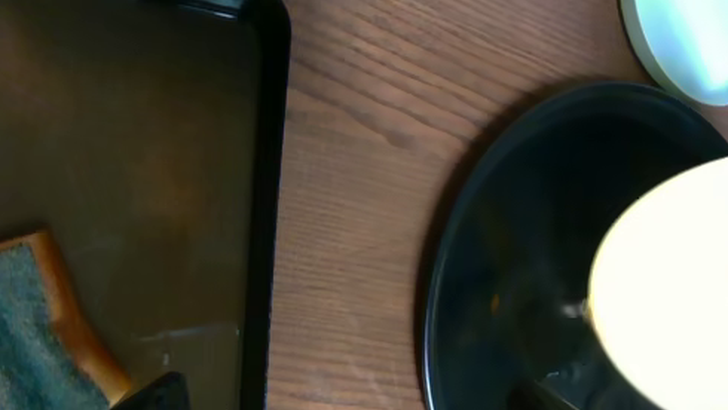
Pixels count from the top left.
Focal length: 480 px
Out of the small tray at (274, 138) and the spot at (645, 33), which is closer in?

small tray at (274, 138)

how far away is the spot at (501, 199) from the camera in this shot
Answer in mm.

343

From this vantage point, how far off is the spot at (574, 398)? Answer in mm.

364

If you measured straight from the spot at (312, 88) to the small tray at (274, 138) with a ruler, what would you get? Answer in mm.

56

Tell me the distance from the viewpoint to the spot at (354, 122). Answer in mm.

307

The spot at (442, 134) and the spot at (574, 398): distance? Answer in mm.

225

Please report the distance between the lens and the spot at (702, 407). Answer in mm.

291

